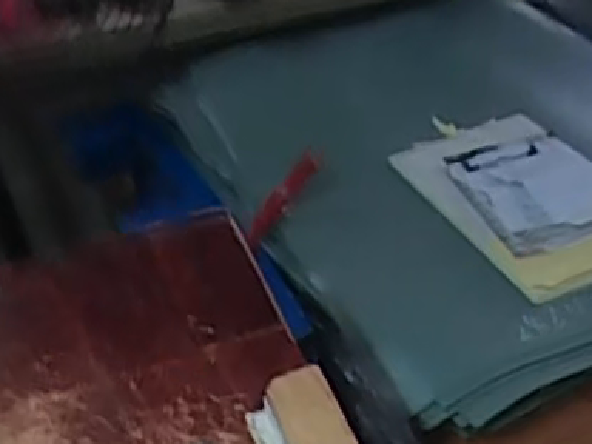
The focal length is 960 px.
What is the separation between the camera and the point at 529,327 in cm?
96.7

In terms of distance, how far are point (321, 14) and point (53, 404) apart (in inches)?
49.73

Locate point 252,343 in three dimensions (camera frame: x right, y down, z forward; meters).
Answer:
(-0.028, 0.079, 0.630)

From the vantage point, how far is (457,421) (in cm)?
89.2

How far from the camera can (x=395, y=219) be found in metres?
1.21

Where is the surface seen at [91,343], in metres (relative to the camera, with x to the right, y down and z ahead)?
(-0.134, 0.081, 0.654)

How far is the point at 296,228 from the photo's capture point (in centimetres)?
124.4

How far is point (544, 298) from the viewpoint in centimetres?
100.1

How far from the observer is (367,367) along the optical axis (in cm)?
107.4

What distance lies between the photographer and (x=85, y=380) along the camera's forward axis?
2.042 feet

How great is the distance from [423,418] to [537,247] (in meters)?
0.27

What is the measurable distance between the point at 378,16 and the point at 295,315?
923mm

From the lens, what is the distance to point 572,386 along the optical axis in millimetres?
915

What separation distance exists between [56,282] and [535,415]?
1.543ft

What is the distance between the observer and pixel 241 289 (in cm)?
67.1

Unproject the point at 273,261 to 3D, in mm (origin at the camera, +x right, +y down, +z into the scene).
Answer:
(-27, 50, 1215)

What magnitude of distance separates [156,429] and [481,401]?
41.6 cm

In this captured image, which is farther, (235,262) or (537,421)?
(537,421)

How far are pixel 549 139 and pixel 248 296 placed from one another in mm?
706
